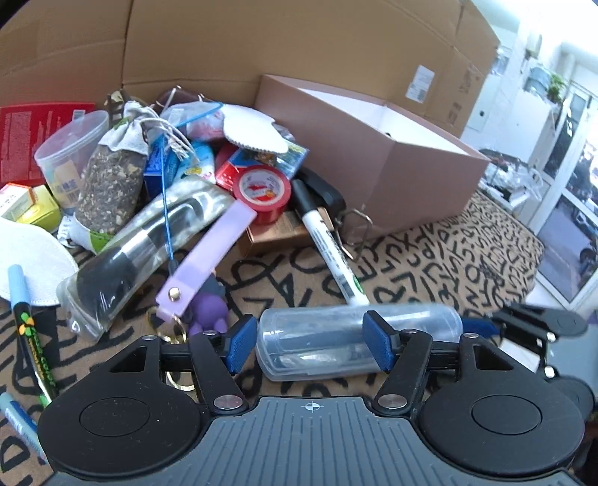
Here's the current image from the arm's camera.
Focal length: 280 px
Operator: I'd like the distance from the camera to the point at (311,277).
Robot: ~24.0cm.
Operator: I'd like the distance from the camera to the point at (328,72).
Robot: ~40.9cm.
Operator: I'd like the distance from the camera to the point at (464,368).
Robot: ~6.9cm.
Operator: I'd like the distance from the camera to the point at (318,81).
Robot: ~41.3cm.
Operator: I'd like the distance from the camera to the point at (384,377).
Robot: ~17.9cm.
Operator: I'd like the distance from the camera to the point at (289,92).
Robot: ~31.0cm.
